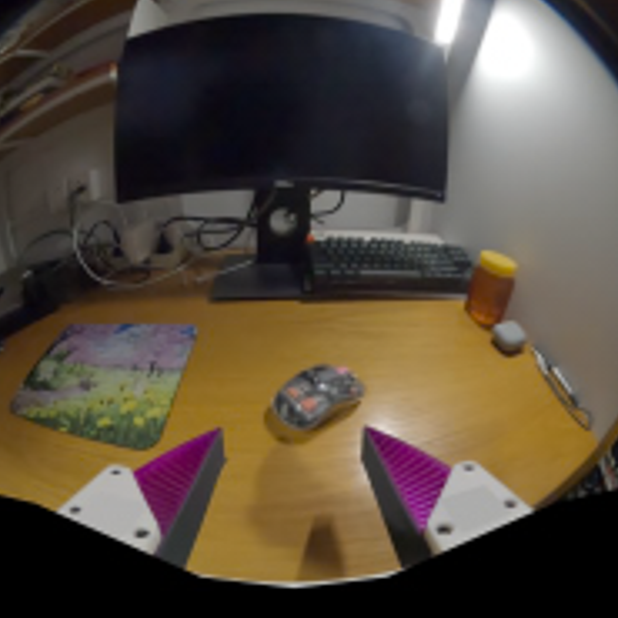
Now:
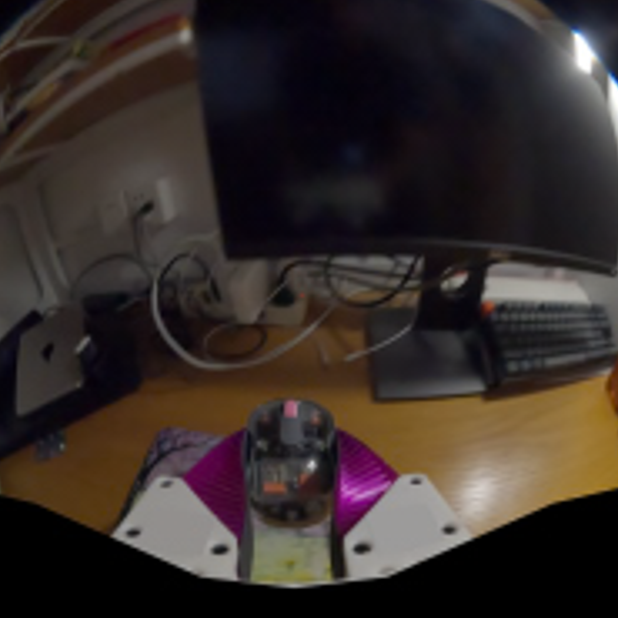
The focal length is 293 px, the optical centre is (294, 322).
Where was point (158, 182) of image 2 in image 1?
[91, 171]
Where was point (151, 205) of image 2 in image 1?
[84, 188]
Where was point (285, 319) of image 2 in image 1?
[164, 263]
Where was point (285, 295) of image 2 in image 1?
[165, 245]
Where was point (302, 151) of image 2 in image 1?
[159, 137]
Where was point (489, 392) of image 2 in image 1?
[305, 297]
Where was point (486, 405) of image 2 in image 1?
[302, 306]
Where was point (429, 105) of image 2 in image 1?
[233, 100]
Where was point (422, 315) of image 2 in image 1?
[259, 251]
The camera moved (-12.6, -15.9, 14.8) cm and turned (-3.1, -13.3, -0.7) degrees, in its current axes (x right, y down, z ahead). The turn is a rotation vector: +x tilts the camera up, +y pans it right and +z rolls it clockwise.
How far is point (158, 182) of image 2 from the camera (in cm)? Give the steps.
Same point in image 1: (91, 171)
Lens distortion: too large to triangulate
Depth by eye ~ 45.2 cm
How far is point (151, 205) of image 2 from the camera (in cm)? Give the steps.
Same point in image 1: (84, 188)
Lens distortion: too large to triangulate
Depth by eye ~ 46.5 cm
